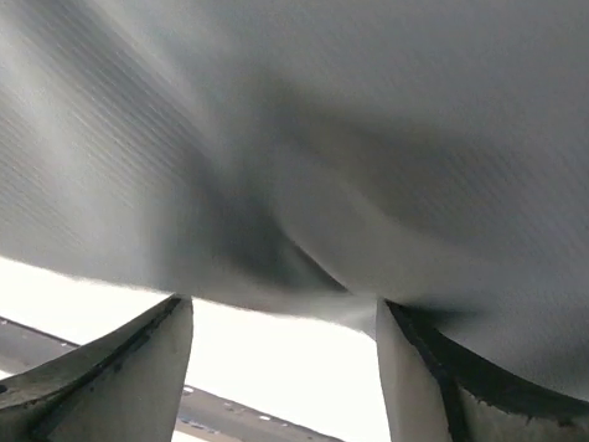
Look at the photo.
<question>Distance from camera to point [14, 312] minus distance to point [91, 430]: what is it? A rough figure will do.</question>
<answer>The difference in camera distance, point [14, 312] minus point [91, 430], is 21 centimetres.</answer>
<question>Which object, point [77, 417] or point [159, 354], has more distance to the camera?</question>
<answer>Comparing point [159, 354] and point [77, 417], the more distant object is point [159, 354].</answer>
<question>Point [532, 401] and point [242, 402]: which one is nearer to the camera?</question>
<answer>From the camera's viewpoint, the closer of point [532, 401] and point [242, 402] is point [532, 401].</answer>
